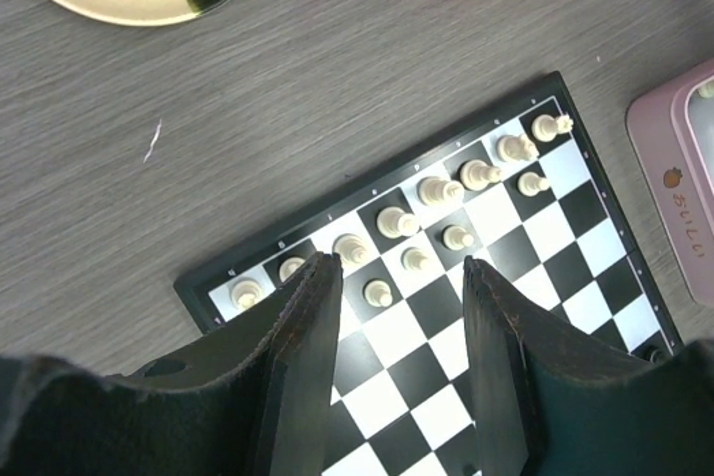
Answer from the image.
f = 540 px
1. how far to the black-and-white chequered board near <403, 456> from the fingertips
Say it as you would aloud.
two hundred thirty-three millimetres
